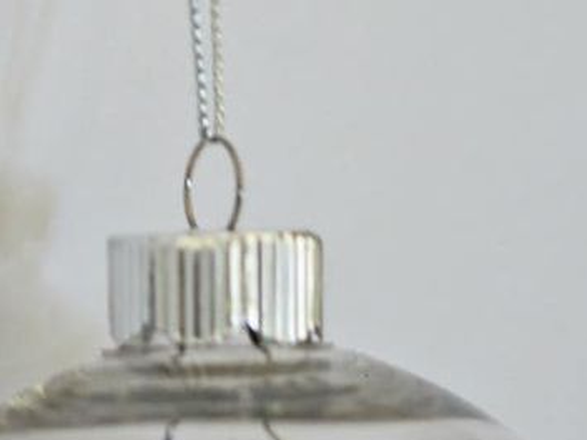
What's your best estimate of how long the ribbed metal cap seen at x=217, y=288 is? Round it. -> around 2 centimeters
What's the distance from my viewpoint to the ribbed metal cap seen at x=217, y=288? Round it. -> around 27 centimeters
